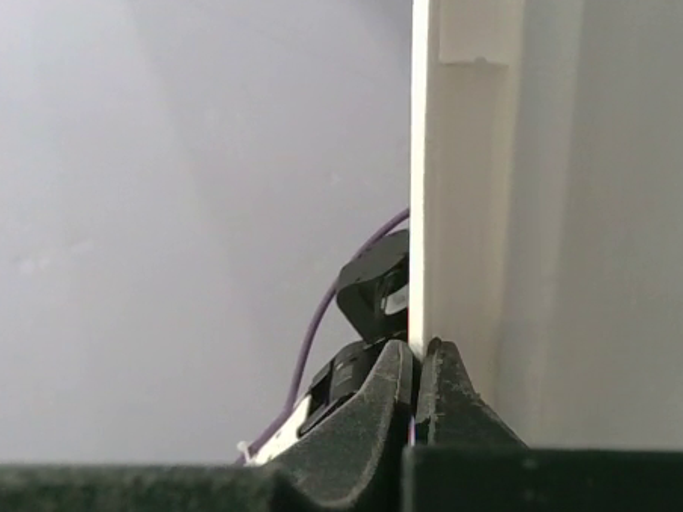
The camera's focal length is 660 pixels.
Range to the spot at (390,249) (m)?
0.444 meters
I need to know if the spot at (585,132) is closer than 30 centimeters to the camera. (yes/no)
yes
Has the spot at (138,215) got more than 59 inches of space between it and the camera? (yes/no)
no
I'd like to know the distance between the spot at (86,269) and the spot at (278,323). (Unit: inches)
9.5 inches
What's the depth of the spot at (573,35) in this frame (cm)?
14.7 centimeters
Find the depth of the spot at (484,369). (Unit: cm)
16.8 centimeters
